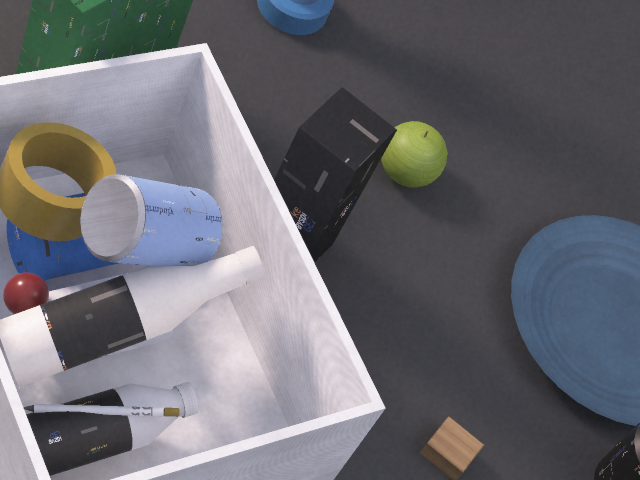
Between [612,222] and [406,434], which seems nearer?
[406,434]

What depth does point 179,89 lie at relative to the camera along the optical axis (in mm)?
1520

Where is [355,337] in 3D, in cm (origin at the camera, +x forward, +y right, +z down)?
(156.3, 3.5, 9.7)

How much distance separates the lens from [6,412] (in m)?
1.240

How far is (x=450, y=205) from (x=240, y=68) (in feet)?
0.893

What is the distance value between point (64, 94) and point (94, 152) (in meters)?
0.061

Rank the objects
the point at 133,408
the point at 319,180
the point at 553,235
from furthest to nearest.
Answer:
the point at 553,235 → the point at 319,180 → the point at 133,408

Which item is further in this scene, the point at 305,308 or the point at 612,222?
the point at 612,222

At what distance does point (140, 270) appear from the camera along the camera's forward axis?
53.41 inches

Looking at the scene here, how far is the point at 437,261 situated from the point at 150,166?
0.315m

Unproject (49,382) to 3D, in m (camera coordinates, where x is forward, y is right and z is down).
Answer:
(1.433, -0.247, 0.130)

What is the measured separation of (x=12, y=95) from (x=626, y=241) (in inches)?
27.42

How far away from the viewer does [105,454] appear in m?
1.367

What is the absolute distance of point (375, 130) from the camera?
4.755 ft

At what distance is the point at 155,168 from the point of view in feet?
5.246

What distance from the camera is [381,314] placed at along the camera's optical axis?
1.588 metres

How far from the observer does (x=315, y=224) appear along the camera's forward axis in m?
1.496
